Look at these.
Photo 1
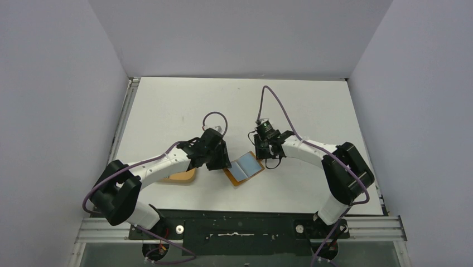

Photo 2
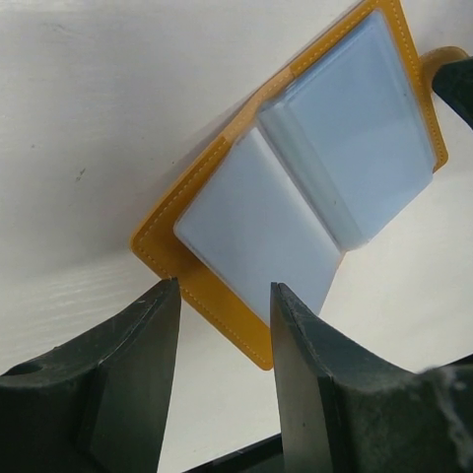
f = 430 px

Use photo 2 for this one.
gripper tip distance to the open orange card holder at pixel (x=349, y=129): 96 mm.
